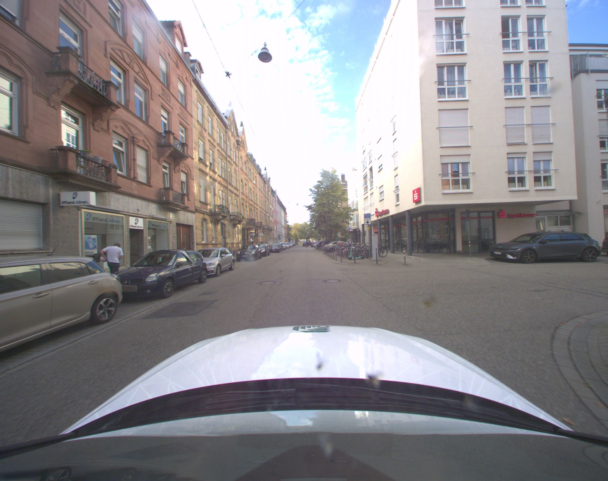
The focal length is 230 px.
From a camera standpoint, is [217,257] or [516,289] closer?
[516,289]

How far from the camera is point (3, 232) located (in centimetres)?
700

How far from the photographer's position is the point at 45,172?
787 cm

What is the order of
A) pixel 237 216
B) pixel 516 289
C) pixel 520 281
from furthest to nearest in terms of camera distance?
pixel 237 216
pixel 520 281
pixel 516 289

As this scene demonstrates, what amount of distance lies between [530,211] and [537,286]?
13.8 metres

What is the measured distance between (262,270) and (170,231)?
7.38 metres

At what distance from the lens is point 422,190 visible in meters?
13.8

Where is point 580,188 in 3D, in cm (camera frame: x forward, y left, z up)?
(1597, -1912, 350)

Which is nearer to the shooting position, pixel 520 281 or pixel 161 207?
pixel 520 281

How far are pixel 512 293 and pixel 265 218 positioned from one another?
51.0 m

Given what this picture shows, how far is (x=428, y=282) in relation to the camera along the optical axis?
24.3 feet

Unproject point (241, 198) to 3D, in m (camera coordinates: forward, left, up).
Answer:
(33.28, 9.79, 5.90)

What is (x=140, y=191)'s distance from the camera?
496 inches

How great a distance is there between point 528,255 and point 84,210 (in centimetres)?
2098

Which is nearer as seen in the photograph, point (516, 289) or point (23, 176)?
point (516, 289)

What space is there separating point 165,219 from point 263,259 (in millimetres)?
8733

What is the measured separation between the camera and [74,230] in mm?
8912

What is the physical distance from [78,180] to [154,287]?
5887 millimetres

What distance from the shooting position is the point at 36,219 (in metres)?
7.89

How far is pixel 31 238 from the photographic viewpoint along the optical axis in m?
7.73

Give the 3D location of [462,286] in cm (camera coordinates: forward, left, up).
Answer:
(674, -458, -138)

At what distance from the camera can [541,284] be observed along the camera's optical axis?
6.54 m

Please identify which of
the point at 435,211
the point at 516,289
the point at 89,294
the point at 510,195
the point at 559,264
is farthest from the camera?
the point at 435,211
